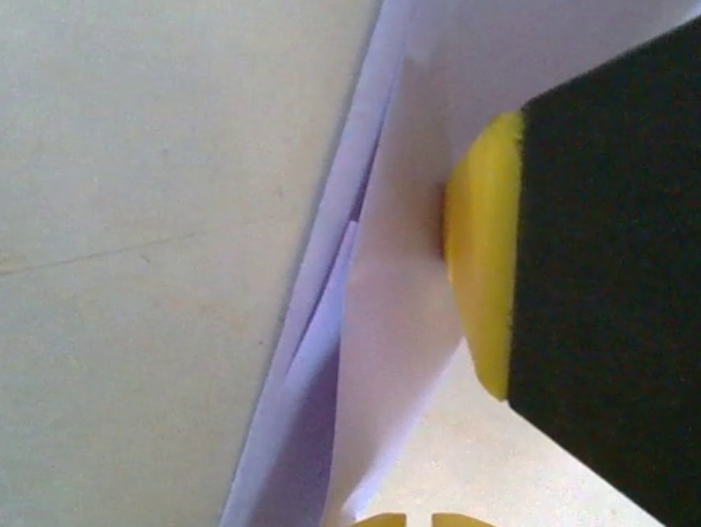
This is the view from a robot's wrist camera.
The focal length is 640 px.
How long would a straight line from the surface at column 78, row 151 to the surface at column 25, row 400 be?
around 1.2 inches
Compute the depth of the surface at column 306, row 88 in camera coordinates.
around 3.7 inches
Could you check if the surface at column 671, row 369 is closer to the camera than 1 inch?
no
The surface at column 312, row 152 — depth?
around 3.7 inches
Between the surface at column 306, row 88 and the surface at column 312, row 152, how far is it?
around 0.4 inches
